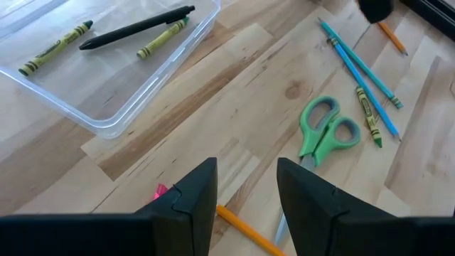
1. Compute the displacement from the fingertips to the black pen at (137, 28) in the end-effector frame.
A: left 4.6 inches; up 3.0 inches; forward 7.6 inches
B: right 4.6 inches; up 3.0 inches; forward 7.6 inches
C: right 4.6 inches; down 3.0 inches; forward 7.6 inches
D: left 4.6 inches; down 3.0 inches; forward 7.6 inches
A: left 4.6 inches; up 3.0 inches; forward 7.6 inches
